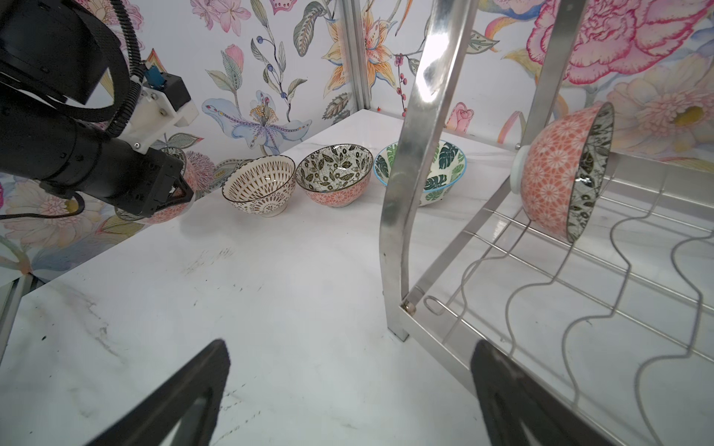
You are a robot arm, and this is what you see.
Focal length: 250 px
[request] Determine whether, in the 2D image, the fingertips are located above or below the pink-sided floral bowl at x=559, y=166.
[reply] below
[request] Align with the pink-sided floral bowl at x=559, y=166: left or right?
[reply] right
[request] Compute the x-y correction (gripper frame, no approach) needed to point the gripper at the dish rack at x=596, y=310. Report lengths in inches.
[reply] 9 in right; 3 in down
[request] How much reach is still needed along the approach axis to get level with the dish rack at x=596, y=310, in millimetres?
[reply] 104 mm
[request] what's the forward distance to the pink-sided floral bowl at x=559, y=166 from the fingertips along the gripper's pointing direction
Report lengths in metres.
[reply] 0.13 m
